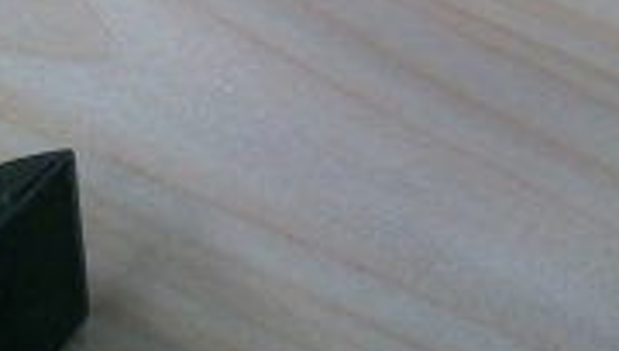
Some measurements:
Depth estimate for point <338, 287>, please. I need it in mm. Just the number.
101

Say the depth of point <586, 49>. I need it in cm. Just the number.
11.3

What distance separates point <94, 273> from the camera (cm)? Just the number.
10.4

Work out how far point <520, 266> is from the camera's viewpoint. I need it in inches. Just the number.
3.9

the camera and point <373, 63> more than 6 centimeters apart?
yes

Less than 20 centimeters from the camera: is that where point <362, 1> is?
yes

